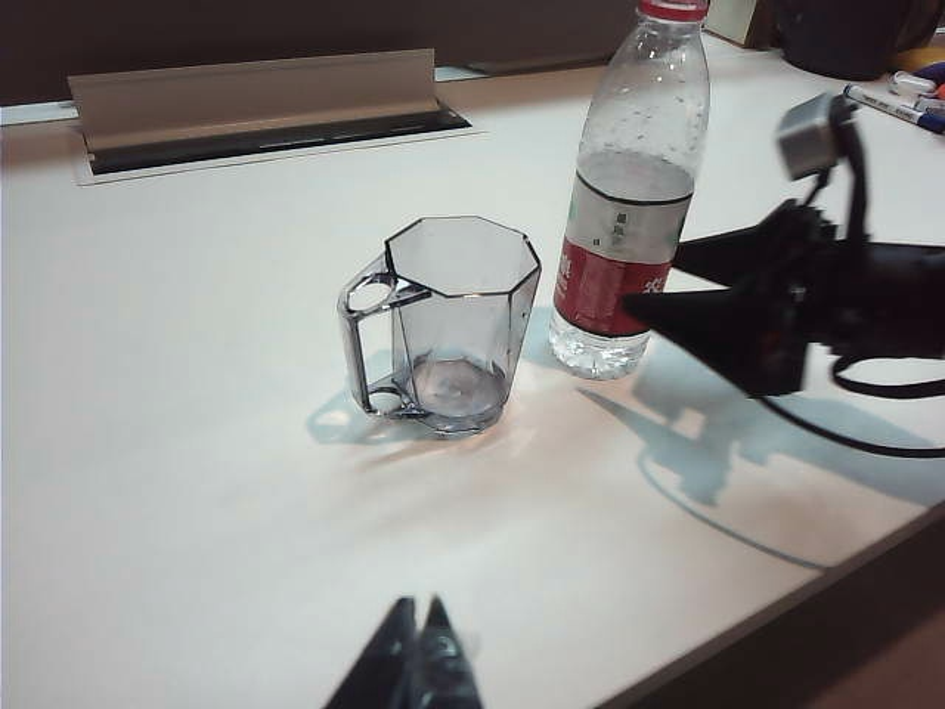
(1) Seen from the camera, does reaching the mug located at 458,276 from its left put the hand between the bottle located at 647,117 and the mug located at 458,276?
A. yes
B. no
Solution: B
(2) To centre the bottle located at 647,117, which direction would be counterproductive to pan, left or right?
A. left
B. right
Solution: A
